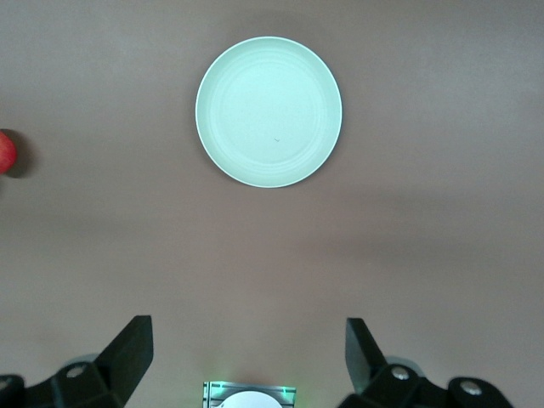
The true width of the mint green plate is 22.8 cm.
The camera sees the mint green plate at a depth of 52.4 cm.
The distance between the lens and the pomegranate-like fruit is 50.7 cm.
